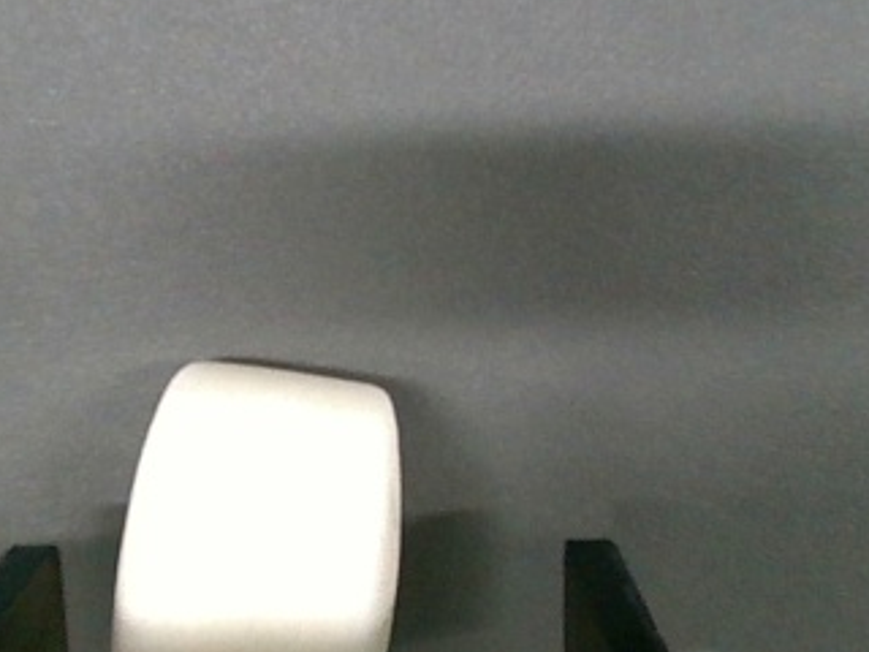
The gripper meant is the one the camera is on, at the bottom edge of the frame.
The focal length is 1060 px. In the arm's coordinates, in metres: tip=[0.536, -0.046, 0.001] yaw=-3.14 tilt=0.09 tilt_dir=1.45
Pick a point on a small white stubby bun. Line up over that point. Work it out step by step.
Small white stubby bun: at (262, 577)
Spot straight below the gripper: (317, 627)
Offset right in the image ≈ -0.005 m
Offset up in the image ≈ 0.023 m
Image right, in the arm's axes = (cos(yaw), sin(yaw)) = (cos(-3.14), sin(-3.14)) = (-1.000, -0.002)
Image up, in the arm's axes = (-sin(yaw), cos(yaw)) = (0.002, -1.000)
Move = offset right × image right + offset up × image up = -0.005 × (-1.000, -0.002) + 0.023 × (0.002, -1.000) = (0.005, -0.023) m
New position = tip + move = (0.536, -0.046) + (0.005, -0.023) = (0.541, -0.069) m
Length of the move = √(0.005² + (-0.023)²) = 0.024 m
Already lined up (within 0.02 m)? 0.024 ≥ 0.02, so no
